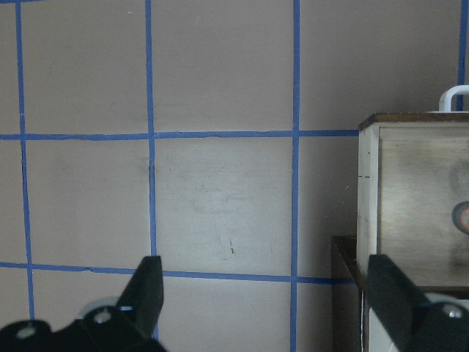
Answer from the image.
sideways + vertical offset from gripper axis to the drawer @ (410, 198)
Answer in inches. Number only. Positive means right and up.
[7.3, -1.6]
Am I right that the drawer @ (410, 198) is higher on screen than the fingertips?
yes
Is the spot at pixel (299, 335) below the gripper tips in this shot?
yes
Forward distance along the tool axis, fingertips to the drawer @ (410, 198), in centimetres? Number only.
24.9
